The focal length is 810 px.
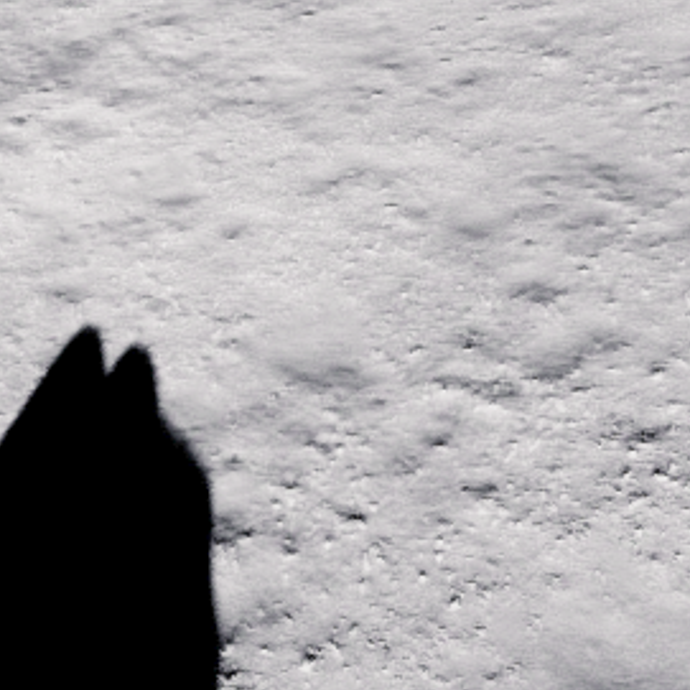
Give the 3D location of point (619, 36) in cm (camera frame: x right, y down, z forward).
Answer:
(394, -451, 1182)

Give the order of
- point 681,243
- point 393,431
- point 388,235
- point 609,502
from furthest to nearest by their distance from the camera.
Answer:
point 388,235
point 681,243
point 393,431
point 609,502

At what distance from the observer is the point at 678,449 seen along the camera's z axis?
801 cm

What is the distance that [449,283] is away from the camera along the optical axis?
9.72 metres

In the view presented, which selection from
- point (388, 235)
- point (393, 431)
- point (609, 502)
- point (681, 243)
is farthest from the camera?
point (388, 235)

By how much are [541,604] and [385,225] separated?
4.84 m

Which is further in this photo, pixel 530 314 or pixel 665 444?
pixel 530 314

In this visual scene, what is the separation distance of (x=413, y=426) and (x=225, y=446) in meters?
2.00

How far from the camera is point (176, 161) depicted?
12.0 metres

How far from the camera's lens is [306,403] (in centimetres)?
911

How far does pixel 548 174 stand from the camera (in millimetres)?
10489

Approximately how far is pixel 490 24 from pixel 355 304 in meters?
5.80

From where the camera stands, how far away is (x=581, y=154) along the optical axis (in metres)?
10.6

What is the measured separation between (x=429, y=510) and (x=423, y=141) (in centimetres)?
538

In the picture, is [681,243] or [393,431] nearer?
[393,431]

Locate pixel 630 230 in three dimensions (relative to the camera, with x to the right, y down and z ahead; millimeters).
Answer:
(3159, -1379, 9652)

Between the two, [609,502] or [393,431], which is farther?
[393,431]

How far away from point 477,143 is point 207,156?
395 centimetres

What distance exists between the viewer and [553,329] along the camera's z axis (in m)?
9.04

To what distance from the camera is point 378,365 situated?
9.22 meters

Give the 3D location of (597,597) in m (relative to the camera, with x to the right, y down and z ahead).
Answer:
(1.95, 1.92, 7.42)

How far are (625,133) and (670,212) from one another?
1527mm

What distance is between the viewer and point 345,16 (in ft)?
44.2
